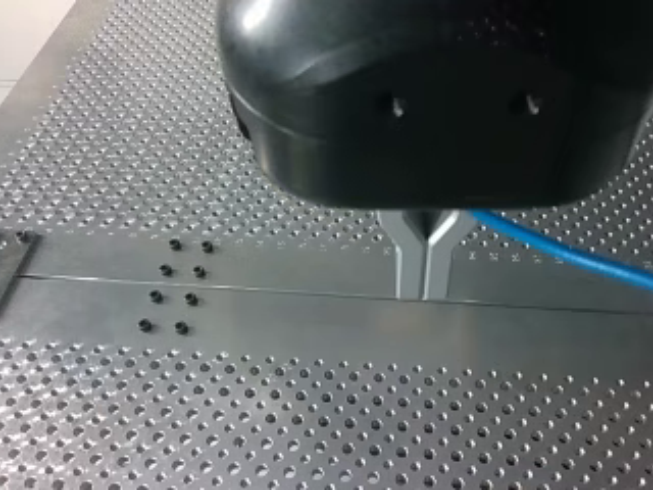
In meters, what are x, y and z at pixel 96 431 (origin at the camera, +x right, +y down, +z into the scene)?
(-0.170, 0.139, 0.473)

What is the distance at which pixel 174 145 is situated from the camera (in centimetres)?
68.8

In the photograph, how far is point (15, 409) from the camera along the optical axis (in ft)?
1.606

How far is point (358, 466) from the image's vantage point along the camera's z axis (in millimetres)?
443

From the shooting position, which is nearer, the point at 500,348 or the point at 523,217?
the point at 500,348

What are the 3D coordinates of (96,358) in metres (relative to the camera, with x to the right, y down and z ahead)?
(-0.184, 0.092, 0.515)

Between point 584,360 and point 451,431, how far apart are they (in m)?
0.129

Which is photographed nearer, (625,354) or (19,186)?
(625,354)

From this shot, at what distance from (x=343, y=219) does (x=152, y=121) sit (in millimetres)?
265

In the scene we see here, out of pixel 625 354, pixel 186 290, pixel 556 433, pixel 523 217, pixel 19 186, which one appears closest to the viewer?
pixel 556 433

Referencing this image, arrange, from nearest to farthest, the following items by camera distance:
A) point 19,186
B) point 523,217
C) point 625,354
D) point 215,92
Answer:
point 625,354 → point 523,217 → point 19,186 → point 215,92

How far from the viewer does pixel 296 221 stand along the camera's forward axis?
1.989 feet

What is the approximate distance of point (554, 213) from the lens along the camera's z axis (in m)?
0.598

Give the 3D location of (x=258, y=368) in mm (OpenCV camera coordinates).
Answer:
(-55, 99, 501)

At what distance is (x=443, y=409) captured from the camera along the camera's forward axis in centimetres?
46.8

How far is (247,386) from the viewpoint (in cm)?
49.0

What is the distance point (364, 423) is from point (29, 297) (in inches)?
12.34

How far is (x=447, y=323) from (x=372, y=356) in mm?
72

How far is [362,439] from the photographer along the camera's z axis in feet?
1.494

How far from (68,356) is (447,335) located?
30.9cm

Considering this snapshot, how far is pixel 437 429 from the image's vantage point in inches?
18.03

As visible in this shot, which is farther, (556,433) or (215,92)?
(215,92)

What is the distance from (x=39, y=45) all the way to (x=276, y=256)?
549 millimetres
